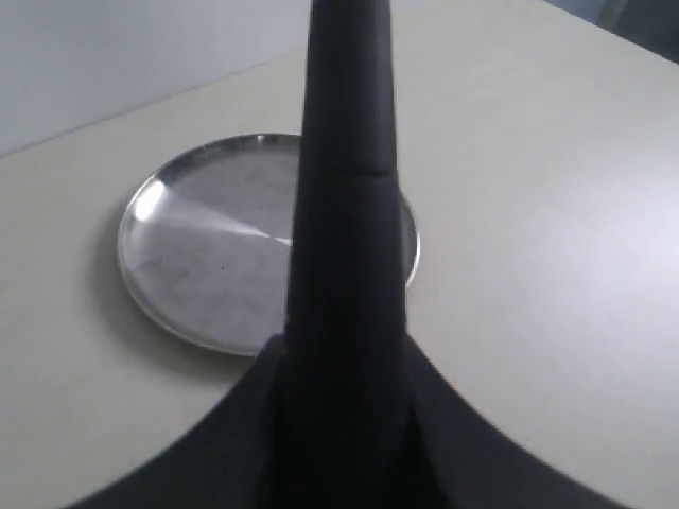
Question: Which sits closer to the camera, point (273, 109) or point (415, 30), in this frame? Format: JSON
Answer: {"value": "point (273, 109)"}

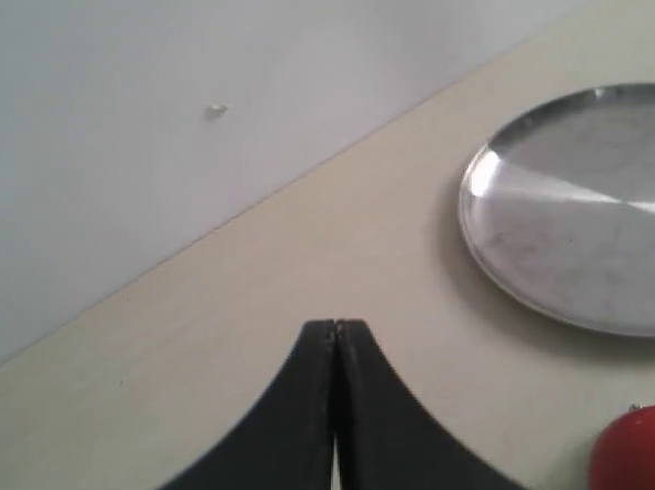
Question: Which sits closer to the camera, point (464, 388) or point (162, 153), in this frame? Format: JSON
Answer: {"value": "point (464, 388)"}

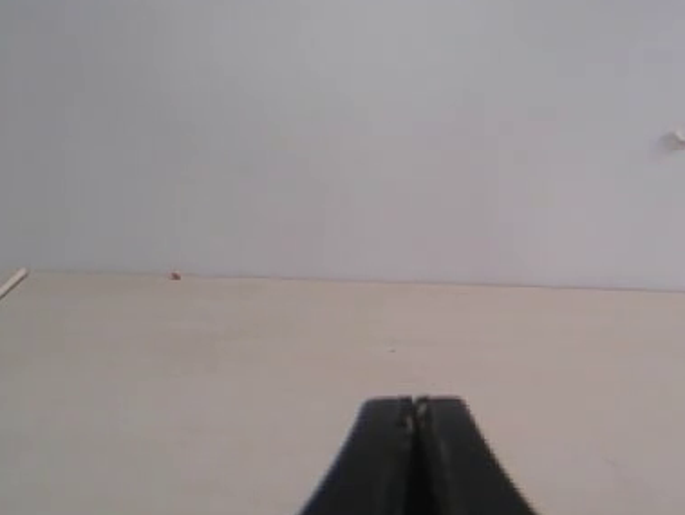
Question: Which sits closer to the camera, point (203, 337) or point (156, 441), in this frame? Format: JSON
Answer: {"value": "point (156, 441)"}

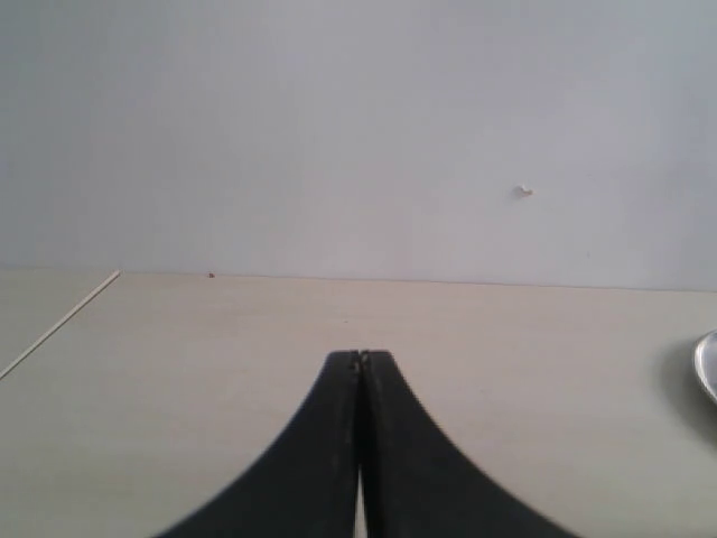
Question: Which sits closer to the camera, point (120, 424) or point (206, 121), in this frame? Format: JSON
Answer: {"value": "point (120, 424)"}

